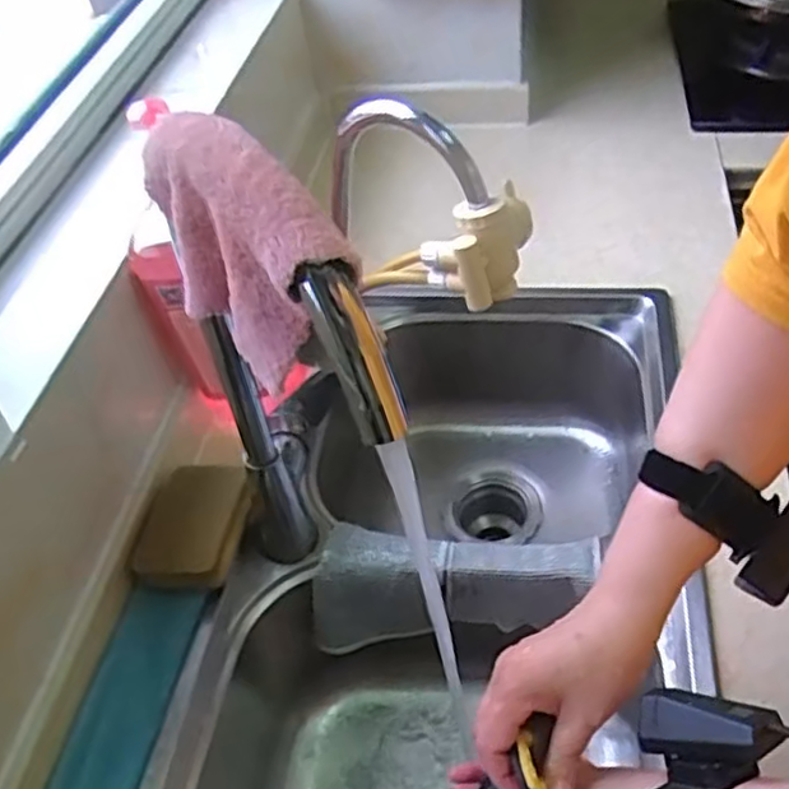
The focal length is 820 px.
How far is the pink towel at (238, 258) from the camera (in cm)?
39.0
